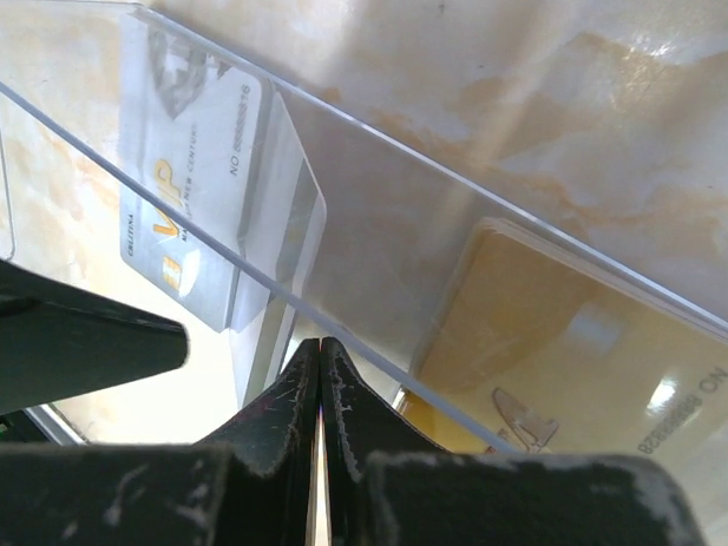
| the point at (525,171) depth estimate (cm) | 10.6 |
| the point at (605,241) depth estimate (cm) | 10.3 |
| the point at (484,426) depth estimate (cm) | 12.5 |
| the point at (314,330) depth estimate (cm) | 15.1 |
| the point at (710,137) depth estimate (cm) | 8.9 |
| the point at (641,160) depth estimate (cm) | 9.5 |
